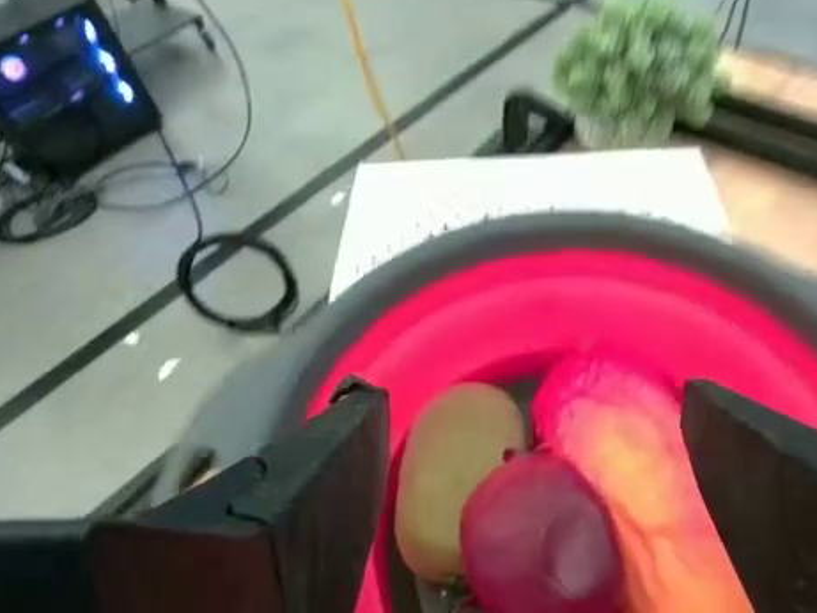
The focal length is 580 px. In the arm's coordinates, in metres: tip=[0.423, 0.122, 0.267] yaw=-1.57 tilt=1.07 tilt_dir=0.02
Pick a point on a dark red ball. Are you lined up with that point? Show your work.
Dark red ball: at (541, 528)
Where the gripper would land if it went straight down: (529, 501)
Error right in the picture ≈ 0.003 m
Error up in the picture ≈ -0.007 m
Picture right, in the arm's axes = (cos(yaw), sin(yaw)) = (cos(-1.57), sin(-1.57)) = (0.001, -1.000)
Picture up, in the arm's axes = (-sin(yaw), cos(yaw)) = (1.000, 0.001)
Move = error right * picture right + error up * picture up = 0.003 * (0.001, -1.000) + (-0.007) * (1.000, 0.001) = (-0.007, -0.003) m
New position = tip + move = (0.423, 0.122) + (-0.007, -0.003) = (0.416, 0.119) m
Distance to move = sqrt((-0.007)^2 + (-0.003)^2) = 0.008 m
Lined up (within 0.02 m)? 0.008 < 0.02, so yes
